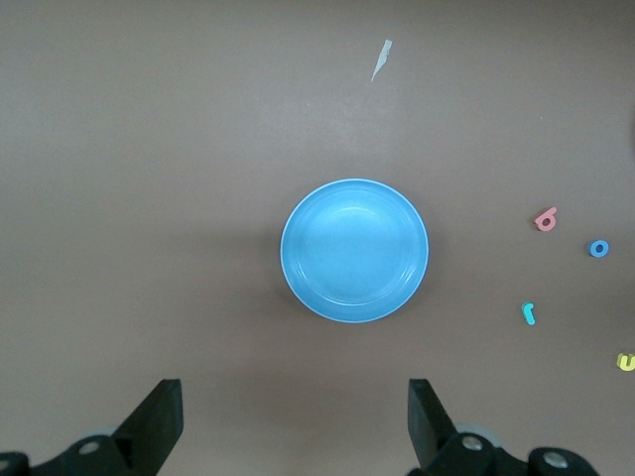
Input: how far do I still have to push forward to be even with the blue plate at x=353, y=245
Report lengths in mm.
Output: 369 mm
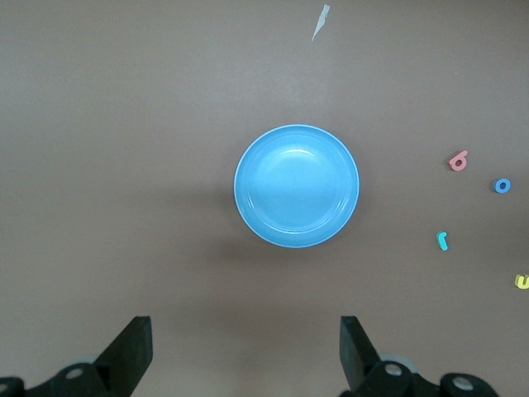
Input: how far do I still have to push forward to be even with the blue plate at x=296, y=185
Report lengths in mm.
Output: 365 mm
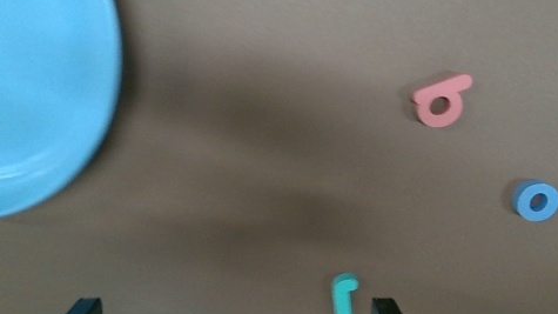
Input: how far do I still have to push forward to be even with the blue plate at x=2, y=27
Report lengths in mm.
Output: 83 mm
